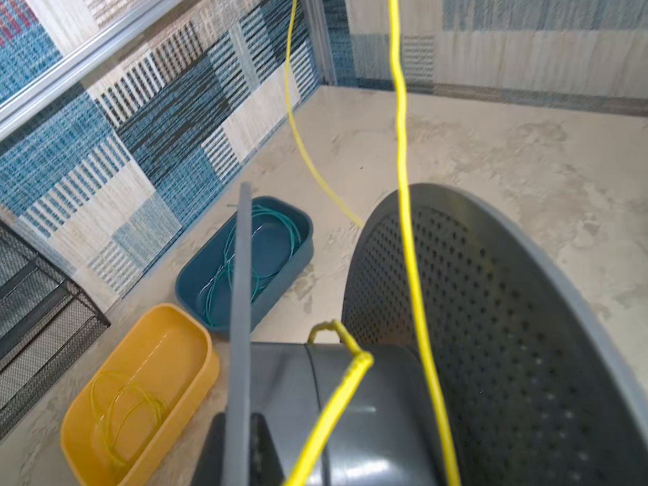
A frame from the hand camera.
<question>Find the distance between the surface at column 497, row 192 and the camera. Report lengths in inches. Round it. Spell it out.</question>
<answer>Twenty-six inches</answer>
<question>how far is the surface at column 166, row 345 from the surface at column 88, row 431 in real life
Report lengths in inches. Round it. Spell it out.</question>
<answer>Seven inches</answer>
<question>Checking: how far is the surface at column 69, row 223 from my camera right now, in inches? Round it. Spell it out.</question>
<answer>Twenty-two inches</answer>
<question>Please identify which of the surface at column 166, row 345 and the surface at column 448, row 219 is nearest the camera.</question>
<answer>The surface at column 448, row 219</answer>
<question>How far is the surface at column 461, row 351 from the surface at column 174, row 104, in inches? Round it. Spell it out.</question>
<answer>Twenty-eight inches</answer>
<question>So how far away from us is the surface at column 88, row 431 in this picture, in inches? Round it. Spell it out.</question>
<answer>Nineteen inches</answer>
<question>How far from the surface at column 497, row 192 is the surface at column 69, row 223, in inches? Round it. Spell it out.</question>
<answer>Twenty-nine inches</answer>
